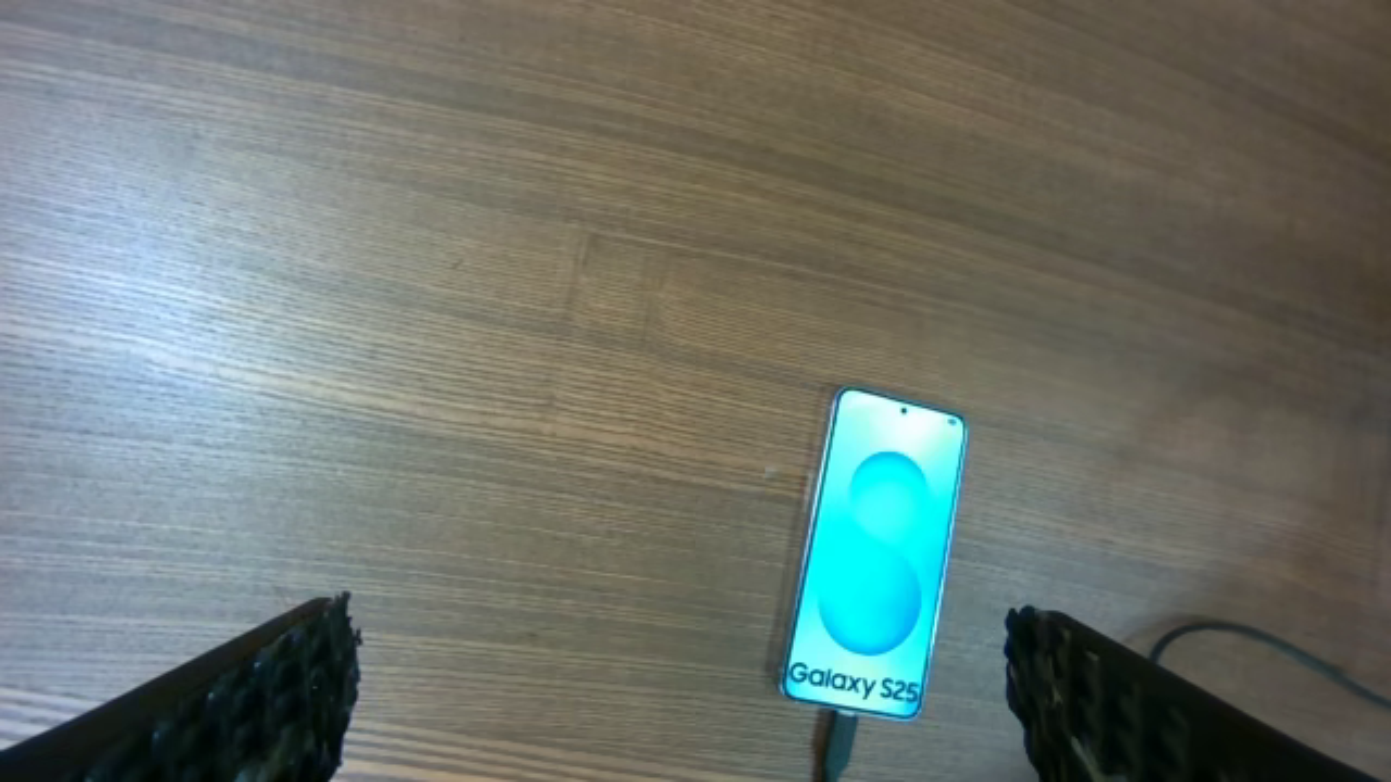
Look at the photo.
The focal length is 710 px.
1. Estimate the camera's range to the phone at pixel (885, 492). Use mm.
Maybe 334 mm.
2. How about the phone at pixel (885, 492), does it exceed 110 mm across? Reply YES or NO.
NO
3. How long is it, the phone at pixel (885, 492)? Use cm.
Estimated 14.5 cm.
